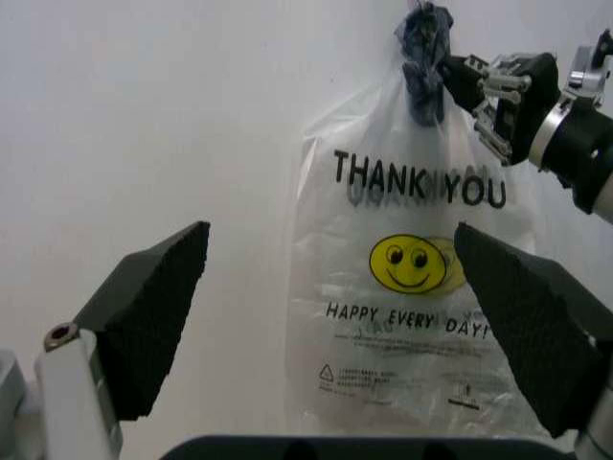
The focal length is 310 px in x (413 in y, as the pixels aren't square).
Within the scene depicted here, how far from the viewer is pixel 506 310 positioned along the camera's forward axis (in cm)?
9.6

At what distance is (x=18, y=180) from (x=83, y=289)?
0.363 feet

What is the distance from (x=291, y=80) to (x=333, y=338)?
0.256 m

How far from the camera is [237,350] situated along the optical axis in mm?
419

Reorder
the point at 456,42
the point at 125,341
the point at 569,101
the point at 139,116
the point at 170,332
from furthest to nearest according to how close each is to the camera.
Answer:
1. the point at 456,42
2. the point at 139,116
3. the point at 569,101
4. the point at 170,332
5. the point at 125,341

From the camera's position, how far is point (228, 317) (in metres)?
0.411

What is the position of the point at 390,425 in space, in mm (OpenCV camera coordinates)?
(113, 192, 414)

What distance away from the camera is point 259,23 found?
381mm

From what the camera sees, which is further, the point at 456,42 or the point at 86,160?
the point at 456,42

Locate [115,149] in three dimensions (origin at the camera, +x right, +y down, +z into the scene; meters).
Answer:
(-0.220, -0.073, 0.358)

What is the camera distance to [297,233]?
418 mm

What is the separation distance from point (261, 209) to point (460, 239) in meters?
0.309

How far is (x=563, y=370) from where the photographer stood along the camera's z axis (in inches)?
3.04

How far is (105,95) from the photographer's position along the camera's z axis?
350 mm

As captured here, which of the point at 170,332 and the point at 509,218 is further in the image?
the point at 509,218

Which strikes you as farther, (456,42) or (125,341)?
(456,42)

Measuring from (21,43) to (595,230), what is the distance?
0.865 m

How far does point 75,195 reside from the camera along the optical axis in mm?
353

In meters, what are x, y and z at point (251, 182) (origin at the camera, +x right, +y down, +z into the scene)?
(-0.069, -0.048, 0.399)

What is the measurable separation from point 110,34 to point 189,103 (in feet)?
0.316

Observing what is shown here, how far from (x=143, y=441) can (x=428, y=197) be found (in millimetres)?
448

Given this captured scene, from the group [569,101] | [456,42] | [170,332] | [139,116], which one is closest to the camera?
[170,332]

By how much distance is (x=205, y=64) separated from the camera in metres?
0.371
